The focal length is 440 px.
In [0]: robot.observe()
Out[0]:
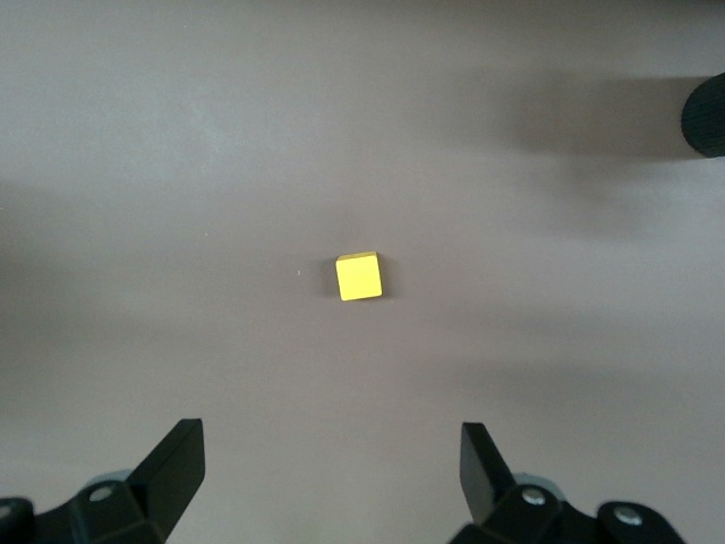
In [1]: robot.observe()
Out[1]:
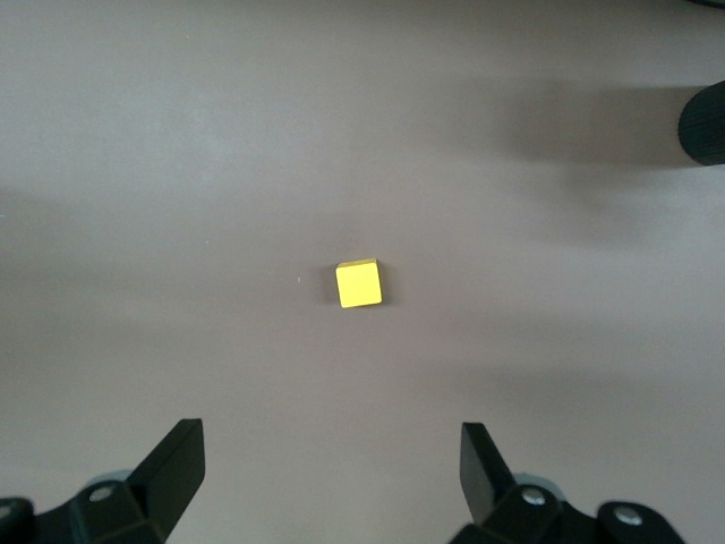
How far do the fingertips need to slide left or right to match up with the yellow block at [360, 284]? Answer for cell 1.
Looks like 0.7 cm to the right.
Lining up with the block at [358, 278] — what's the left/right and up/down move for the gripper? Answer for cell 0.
Move 0.6 cm to the right and 1.3 cm up.
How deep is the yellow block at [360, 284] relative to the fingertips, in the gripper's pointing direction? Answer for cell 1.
36.2 cm.
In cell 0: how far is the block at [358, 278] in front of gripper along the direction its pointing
Approx. 36.1 cm.
